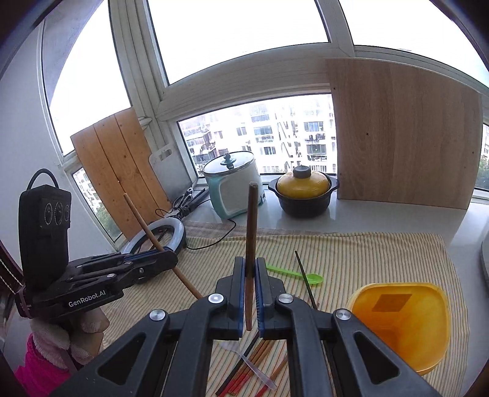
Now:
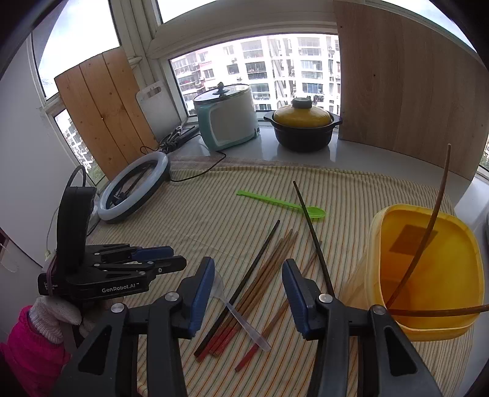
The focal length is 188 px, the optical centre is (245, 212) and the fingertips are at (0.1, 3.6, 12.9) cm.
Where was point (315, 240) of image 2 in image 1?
[313, 303]
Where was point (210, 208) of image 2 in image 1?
[225, 276]
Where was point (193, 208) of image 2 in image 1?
[210, 275]
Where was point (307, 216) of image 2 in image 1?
[307, 283]
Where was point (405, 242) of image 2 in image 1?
[384, 304]
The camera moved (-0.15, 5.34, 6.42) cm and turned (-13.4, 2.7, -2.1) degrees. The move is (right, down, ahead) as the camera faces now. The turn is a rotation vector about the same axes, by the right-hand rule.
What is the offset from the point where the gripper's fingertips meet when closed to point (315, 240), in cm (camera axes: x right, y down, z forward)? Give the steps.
Same point in image 1: (313, 303)
Lens distortion: too large to triangulate
Depth ≈ 26.5 cm
Right of the camera ≈ 10.4 cm
Down from the camera ≈ 4.2 cm
Offset = (right, down, depth) − fingertips = (10.4, 4.2, 26.5) − (0.1, 3.6, 12.9) = (10.3, 0.6, 13.6) cm
Is that point where the fingertips would close? no
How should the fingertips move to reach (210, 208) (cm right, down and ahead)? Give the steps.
Same point in image 1: (225, 276)
Lens distortion: too large to triangulate
Depth ≈ 36.1 cm
Right of the camera = (x − centre x) × depth ÷ focal length = (210 − 245) × 36.1 ÷ 188 = -6.7 cm
Down from the camera = (y − centre y) × depth ÷ focal length = (208 − 212) × 36.1 ÷ 188 = -0.8 cm
Offset = (right, down, depth) − fingertips = (-6.7, -0.8, 36.1) − (0.1, 3.6, 12.9) = (-6.8, -4.4, 23.2) cm
Is that point where the fingertips would close? no
